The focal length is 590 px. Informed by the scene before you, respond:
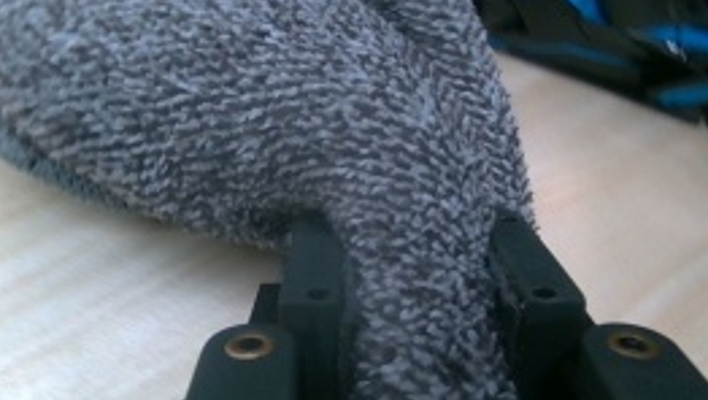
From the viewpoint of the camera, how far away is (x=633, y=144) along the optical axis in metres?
0.159

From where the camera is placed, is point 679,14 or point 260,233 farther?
point 679,14

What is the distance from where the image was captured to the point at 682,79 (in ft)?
0.494

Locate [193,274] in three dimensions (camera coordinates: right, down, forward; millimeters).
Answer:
(-35, 16, 127)

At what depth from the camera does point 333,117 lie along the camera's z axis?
0.084 m

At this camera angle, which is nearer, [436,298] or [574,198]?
[436,298]

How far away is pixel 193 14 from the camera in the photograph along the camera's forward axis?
8.5 centimetres

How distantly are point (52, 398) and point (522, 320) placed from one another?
0.093 m

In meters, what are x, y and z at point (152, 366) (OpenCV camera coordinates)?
(-0.041, 0.034, 0.119)

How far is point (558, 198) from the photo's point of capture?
0.489 feet

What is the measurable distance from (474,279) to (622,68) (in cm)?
9.9

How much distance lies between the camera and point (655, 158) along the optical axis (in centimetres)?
15.9

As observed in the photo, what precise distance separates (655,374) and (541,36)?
0.350 feet

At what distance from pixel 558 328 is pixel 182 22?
0.066m

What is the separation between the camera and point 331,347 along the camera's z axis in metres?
0.073

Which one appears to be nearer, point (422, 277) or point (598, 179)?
point (422, 277)

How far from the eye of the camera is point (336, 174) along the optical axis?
0.084 metres
